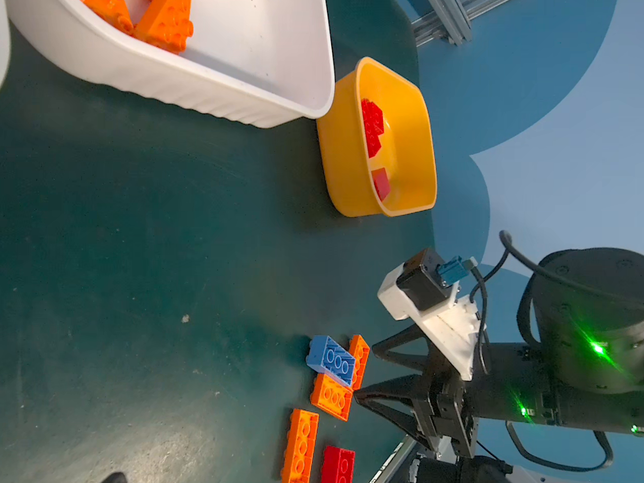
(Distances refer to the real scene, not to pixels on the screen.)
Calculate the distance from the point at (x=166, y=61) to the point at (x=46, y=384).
17.5 centimeters.
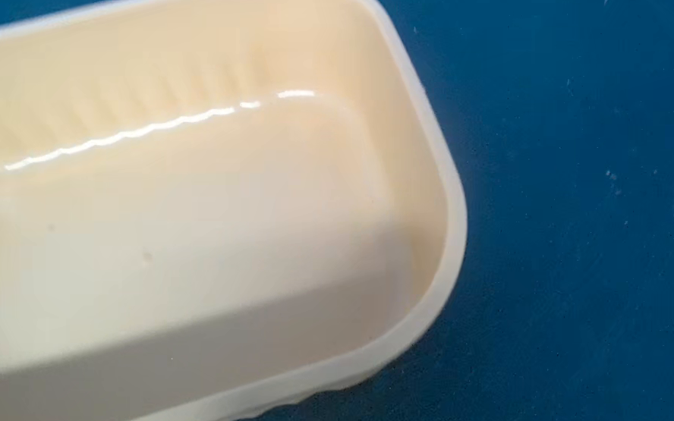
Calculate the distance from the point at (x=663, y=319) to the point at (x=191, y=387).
19.4 centimeters.
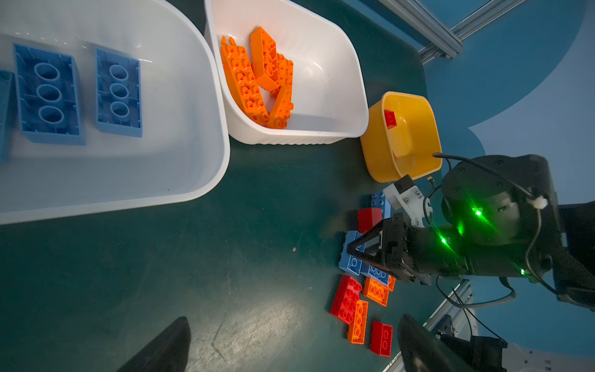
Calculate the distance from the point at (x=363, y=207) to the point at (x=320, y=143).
14.5 centimeters.
